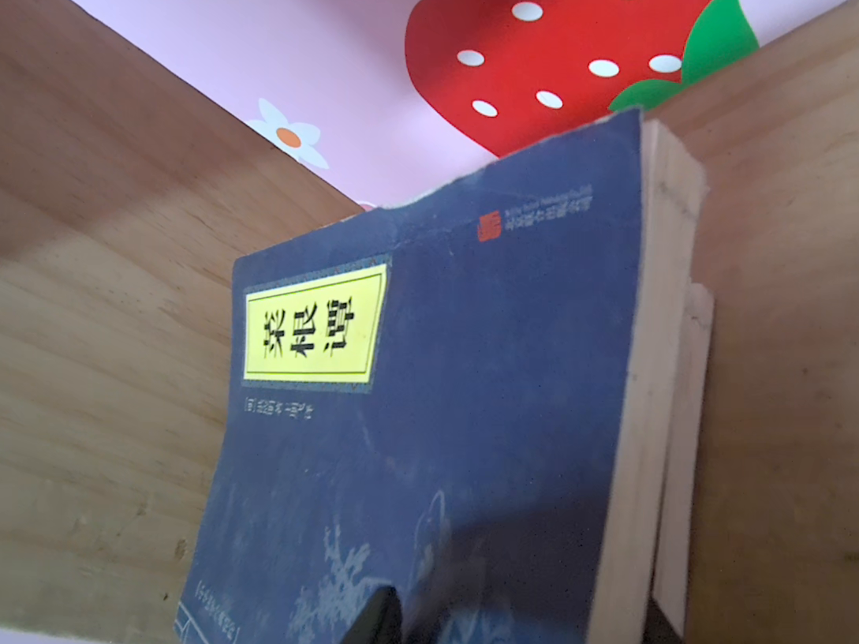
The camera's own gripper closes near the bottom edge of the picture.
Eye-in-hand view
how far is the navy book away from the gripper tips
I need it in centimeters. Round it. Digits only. 5
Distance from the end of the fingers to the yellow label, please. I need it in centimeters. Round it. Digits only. 10
